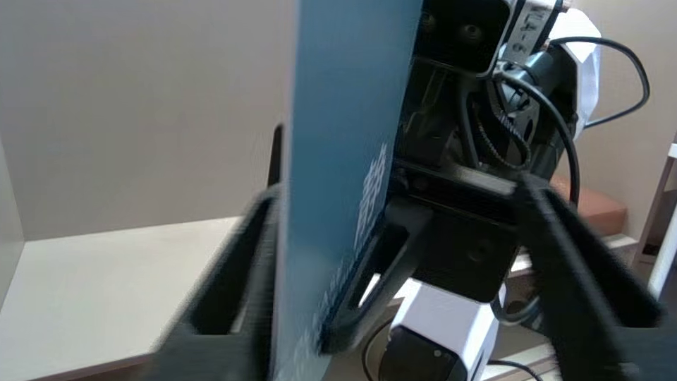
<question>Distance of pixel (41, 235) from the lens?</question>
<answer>Looks like 101.6 cm.</answer>
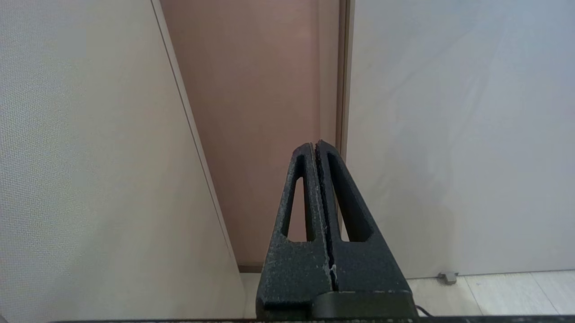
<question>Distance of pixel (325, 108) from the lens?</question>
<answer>Looks like 60.3 cm.</answer>
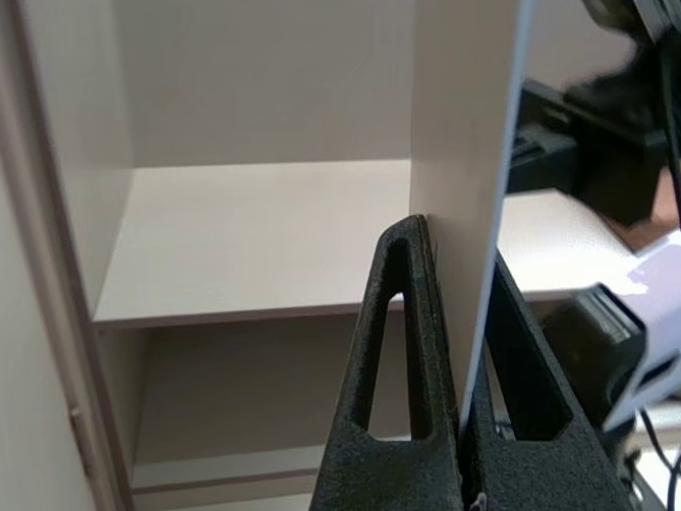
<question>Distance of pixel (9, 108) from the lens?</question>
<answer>Looks like 67.1 cm.</answer>
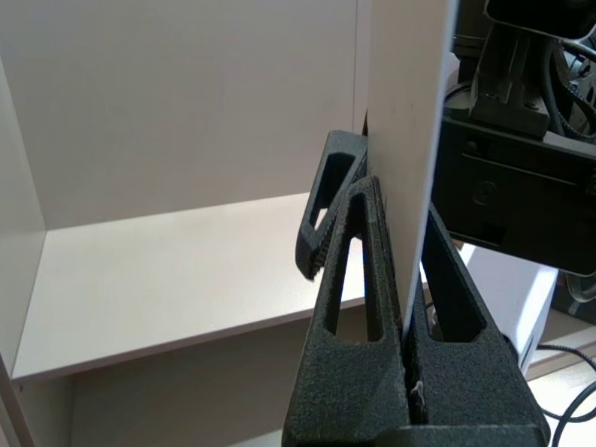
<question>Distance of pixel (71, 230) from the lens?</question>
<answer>Looks like 108.6 cm.</answer>
